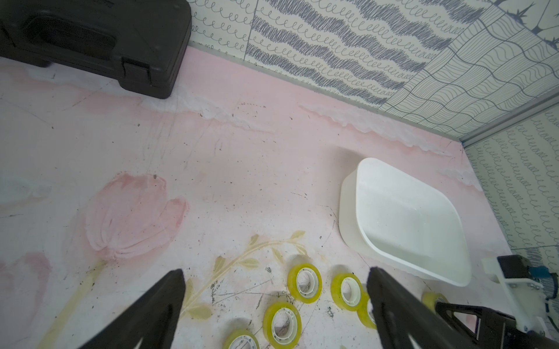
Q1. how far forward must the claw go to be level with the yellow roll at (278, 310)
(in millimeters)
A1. Around 89 mm

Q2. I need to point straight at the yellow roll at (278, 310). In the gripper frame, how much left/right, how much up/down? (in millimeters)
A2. 3 mm right, then 182 mm down

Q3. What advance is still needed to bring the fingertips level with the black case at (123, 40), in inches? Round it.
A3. Around 10 in

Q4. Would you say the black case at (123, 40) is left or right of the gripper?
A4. Left

